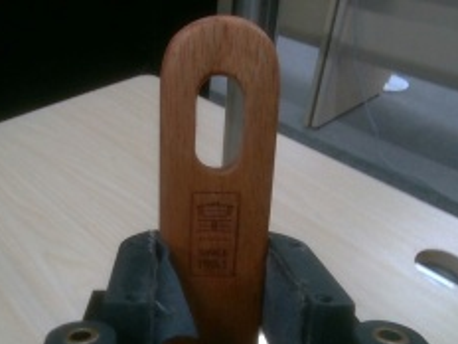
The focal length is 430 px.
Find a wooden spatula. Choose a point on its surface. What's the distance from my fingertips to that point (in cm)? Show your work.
Where the fingertips would meet: pixel (202, 262), depth ≈ 11.2 cm
Wooden spatula: pixel (214, 204), depth ≈ 9.2 cm
Ahead = object depth − fingertip depth = 9.2 − 11.2 = -2.0 cm
Right of the fingertips ≈ 0.1 cm
Down from the fingertips ≈ -1.3 cm
Distance = √(ahead² + right² + down²) = √((-2.0)² + 0.1² + (-1.3)²) = 2.4 cm
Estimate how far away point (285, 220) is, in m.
0.444
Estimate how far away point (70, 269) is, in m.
0.397
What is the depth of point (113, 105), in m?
0.631
